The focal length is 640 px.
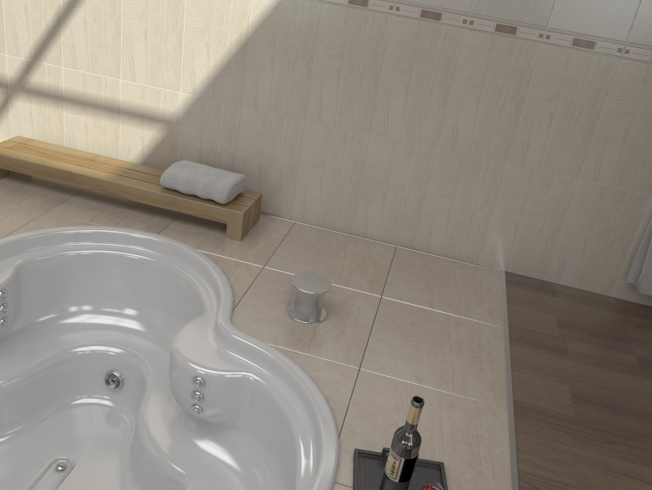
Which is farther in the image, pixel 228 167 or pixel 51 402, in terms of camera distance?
pixel 228 167

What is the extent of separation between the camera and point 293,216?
121 inches

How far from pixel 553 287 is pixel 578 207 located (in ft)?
1.25

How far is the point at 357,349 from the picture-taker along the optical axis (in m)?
2.22

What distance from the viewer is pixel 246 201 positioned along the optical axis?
2856 mm

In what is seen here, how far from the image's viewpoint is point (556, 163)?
8.84 feet

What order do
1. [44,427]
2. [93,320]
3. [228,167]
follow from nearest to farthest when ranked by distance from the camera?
[44,427]
[93,320]
[228,167]

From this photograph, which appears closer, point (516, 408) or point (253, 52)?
point (516, 408)

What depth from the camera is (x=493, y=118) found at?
268 centimetres

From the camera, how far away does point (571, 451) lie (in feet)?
6.31

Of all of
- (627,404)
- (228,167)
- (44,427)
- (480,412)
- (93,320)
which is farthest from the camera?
(228,167)

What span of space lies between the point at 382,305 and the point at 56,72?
194 centimetres

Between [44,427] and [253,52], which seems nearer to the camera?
[44,427]

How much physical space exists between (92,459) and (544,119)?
224 centimetres

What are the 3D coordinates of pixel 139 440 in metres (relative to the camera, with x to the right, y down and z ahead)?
(-0.67, 0.69, 2.27)

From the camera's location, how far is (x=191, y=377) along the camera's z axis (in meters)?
2.09

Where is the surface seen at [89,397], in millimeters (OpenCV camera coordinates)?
(-997, 639, 2680)

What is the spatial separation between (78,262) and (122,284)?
0.20 metres

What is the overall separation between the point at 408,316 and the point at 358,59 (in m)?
1.11

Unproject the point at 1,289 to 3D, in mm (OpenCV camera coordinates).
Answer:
(-1192, 163, 2333)

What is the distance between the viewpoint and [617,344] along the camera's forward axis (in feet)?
8.26

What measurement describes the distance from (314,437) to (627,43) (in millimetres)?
1891

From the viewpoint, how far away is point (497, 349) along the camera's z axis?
2.35m
